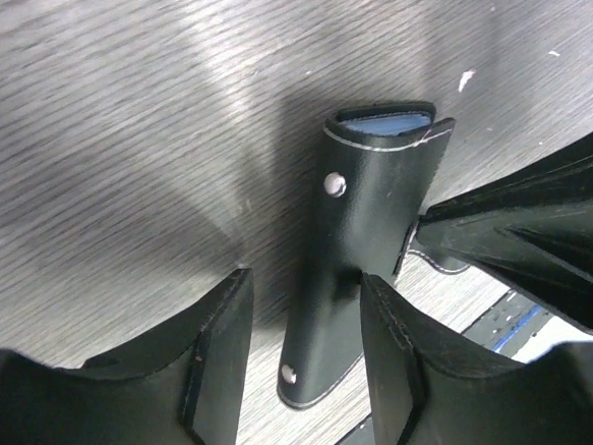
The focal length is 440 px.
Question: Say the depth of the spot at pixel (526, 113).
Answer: From where the picture was taken, the spot at pixel (526, 113) is about 21.5 cm away.

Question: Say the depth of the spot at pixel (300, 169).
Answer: From where the picture was taken, the spot at pixel (300, 169) is about 15.0 cm away.

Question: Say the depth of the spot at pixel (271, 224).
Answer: From where the picture was taken, the spot at pixel (271, 224) is about 15.4 cm away.

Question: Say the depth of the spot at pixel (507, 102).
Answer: From where the picture was taken, the spot at pixel (507, 102) is about 20.2 cm away.

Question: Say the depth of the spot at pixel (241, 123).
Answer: From where the picture was taken, the spot at pixel (241, 123) is about 12.9 cm away.

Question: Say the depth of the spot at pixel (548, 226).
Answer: From where the picture was taken, the spot at pixel (548, 226) is about 15.2 cm away.

